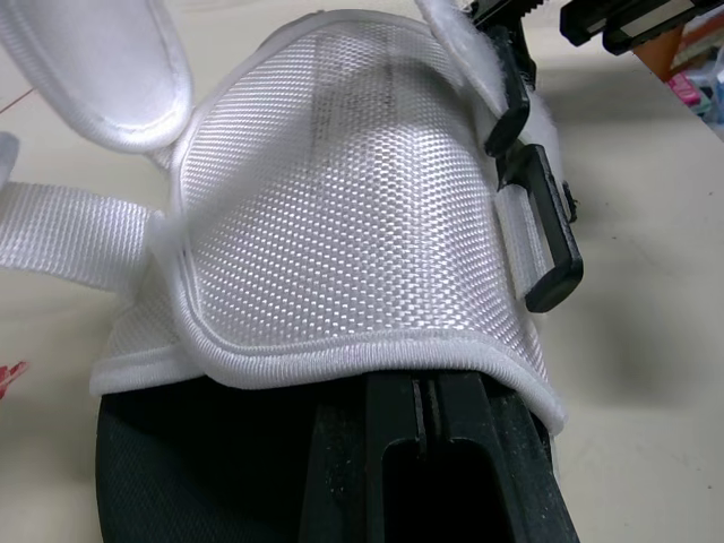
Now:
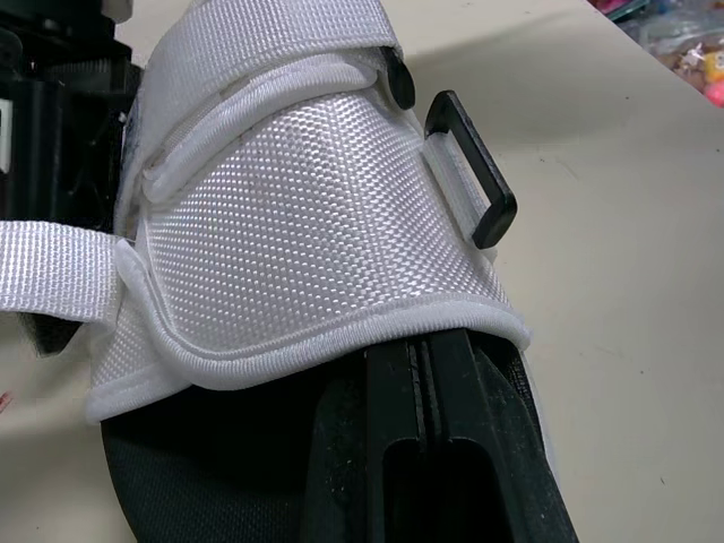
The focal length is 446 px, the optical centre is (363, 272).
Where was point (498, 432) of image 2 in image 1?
on the gripper
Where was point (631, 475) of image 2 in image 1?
out of view
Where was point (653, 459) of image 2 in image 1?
out of view
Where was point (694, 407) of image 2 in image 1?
out of view
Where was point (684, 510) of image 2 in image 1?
out of view
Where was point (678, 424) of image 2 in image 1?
out of view
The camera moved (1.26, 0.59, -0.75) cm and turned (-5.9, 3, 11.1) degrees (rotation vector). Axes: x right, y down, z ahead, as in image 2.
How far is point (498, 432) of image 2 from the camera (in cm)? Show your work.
Match in image 1: it moves with the camera, so can't triangulate
Depth ≈ 5.9 cm
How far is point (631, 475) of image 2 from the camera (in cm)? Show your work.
Match in image 1: out of view, so can't triangulate
Depth ≈ 8.8 cm
